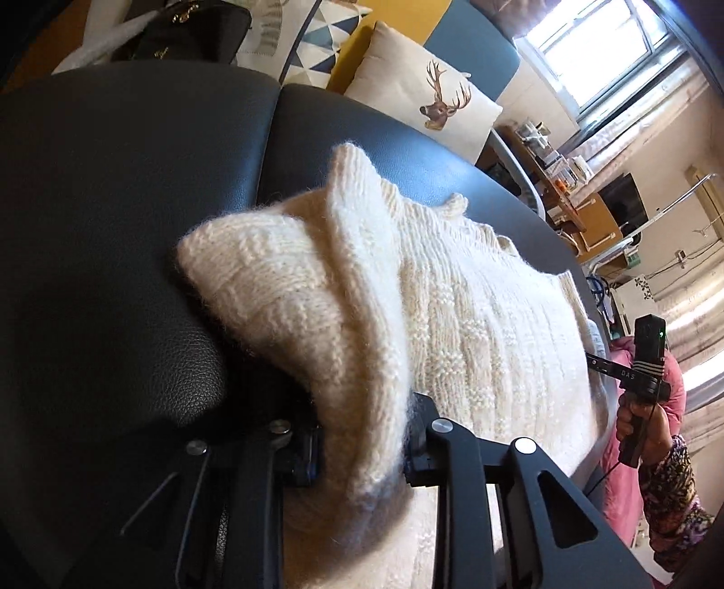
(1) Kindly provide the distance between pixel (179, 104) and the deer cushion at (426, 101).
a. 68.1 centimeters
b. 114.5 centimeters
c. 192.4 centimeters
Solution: a. 68.1 centimeters
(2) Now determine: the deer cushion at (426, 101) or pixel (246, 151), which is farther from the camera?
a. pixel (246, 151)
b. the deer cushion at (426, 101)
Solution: b. the deer cushion at (426, 101)
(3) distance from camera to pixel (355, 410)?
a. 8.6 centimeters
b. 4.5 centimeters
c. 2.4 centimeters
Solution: a. 8.6 centimeters
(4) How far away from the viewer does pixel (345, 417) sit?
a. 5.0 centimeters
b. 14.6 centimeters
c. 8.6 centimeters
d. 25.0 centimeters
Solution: c. 8.6 centimeters
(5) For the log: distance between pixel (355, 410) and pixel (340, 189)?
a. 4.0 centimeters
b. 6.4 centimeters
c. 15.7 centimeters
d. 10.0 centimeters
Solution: d. 10.0 centimeters
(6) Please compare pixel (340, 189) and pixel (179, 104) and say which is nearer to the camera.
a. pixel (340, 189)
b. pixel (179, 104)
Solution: a. pixel (340, 189)
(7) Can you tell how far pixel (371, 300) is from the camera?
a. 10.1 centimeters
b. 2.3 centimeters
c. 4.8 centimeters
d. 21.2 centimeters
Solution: a. 10.1 centimeters
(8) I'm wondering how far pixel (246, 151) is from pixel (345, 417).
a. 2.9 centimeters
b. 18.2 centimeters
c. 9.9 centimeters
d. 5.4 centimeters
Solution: b. 18.2 centimeters
